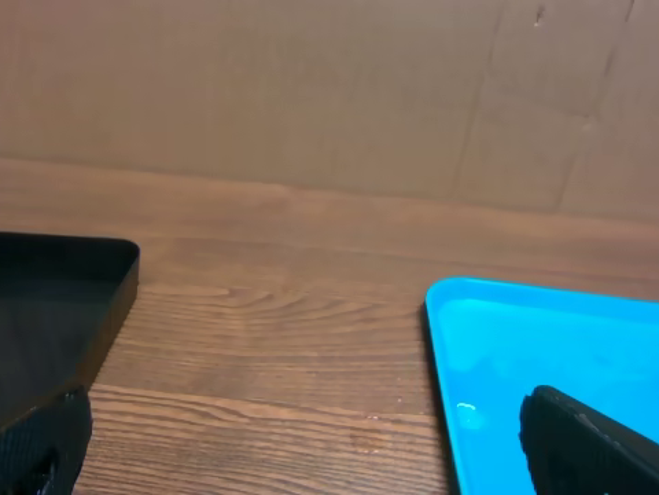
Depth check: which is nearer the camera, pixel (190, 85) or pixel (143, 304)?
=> pixel (143, 304)
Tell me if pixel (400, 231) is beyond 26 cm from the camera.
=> yep
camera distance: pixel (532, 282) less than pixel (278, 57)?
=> yep
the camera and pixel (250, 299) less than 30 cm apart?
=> nope
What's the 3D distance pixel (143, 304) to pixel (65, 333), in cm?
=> around 6.3 cm
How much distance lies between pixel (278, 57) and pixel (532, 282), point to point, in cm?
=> around 39.7 cm
